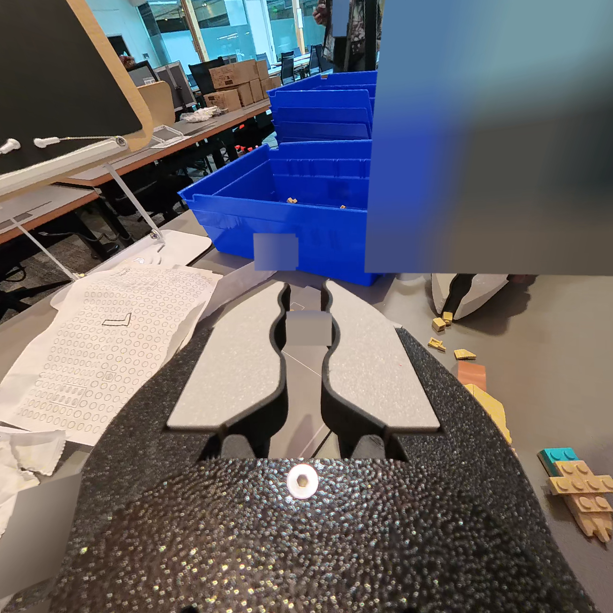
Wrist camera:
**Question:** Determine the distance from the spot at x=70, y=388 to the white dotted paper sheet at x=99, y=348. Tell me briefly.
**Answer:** About 43 millimetres apart.

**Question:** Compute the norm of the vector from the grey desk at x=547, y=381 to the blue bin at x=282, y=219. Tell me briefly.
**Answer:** About 285 millimetres apart.

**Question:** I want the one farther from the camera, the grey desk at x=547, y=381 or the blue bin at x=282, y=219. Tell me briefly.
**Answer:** The blue bin is further.

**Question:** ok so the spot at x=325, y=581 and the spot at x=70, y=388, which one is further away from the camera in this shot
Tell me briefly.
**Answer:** That would be the spot at x=70, y=388.

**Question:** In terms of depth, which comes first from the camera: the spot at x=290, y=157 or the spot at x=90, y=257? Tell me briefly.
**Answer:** Going with the spot at x=290, y=157.

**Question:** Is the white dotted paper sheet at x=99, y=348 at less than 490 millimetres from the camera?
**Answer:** yes

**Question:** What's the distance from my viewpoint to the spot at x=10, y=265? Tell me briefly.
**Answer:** Roughly 1238 millimetres.

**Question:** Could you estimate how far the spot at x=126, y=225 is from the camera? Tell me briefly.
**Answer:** I'd estimate 2129 millimetres.

